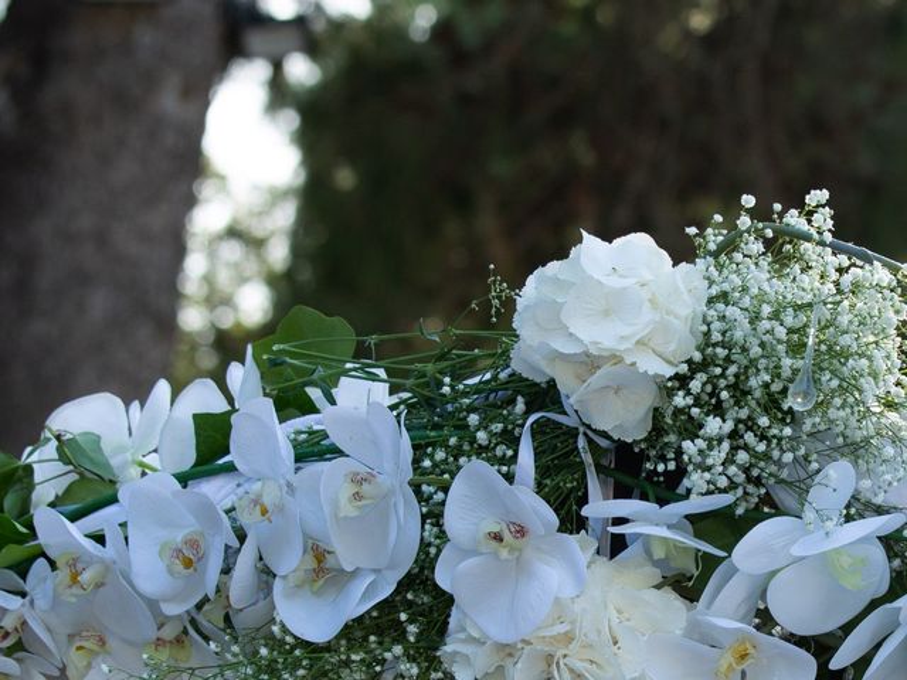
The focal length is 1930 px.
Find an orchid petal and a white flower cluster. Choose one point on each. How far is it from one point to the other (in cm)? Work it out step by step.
Orchid petal: at (824, 591), depth: about 92.5 cm
White flower cluster: at (610, 329), depth: about 96.5 cm
Gap across the image: about 16.0 cm
Depth gap = 96.5 - 92.5 = 4.0 cm
Straight-line distance = sqrt(gap across the image^2 + depth gap^2) = sqrt(16.0^2 + 4.0^2) = 16.5 cm
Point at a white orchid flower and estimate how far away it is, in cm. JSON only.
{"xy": [264, 496], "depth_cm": 101.6}
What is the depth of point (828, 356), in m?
0.973
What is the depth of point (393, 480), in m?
0.982
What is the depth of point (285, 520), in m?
1.007
